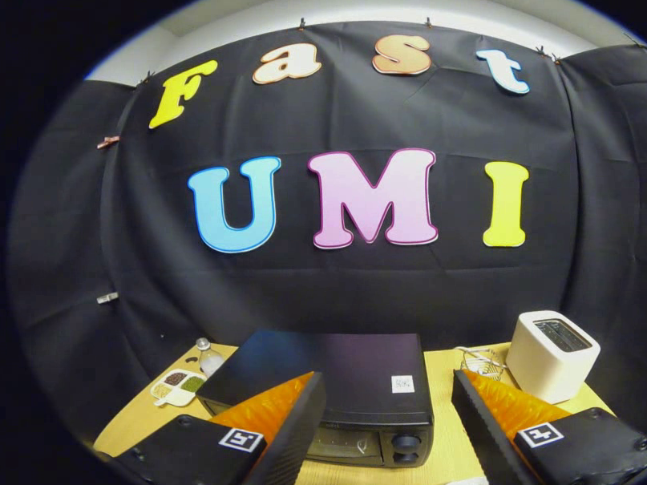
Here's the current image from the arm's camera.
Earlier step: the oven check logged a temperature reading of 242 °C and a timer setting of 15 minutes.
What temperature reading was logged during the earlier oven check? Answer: 242 °C
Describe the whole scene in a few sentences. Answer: A light wooden table stands in front of a black cloth backdrop with colourful letters spelling "Fast UMI". On the table are a black oven-like appliance with a knob, a white boxy device, a wire holder, and a small divided dish beside a clear container. Two gripper fingers with orange inner parts and black-and-white markers reach in from the bottom.
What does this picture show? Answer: It shows a gripper's view of a wooden table with a black appliance and a few smaller items, in front of a black curtain decorated with colourful letters.
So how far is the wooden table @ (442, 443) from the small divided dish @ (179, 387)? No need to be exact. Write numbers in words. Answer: Sixty-three centimetres
